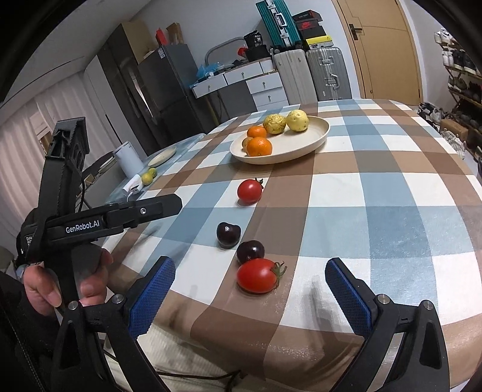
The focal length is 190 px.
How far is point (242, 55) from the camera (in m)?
1.56
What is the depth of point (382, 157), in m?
0.22
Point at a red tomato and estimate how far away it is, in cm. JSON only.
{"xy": [258, 275], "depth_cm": 13.5}
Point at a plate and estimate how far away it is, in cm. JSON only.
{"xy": [169, 151], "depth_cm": 98.1}
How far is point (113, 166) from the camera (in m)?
1.07
